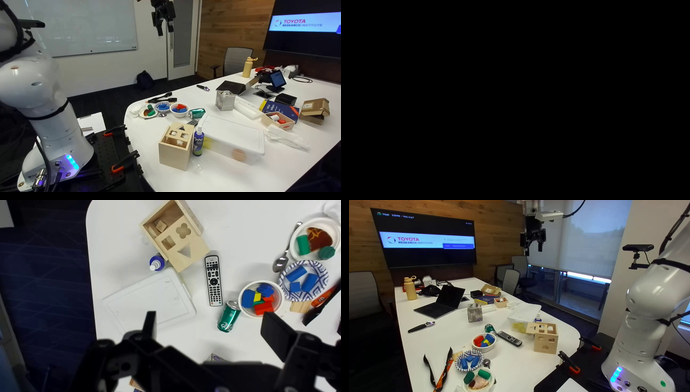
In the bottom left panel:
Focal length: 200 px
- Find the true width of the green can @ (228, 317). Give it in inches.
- 2.4 in
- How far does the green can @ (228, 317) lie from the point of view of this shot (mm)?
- 764 mm
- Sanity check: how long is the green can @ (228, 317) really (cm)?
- 12.9 cm
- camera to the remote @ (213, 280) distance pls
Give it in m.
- 0.766 m
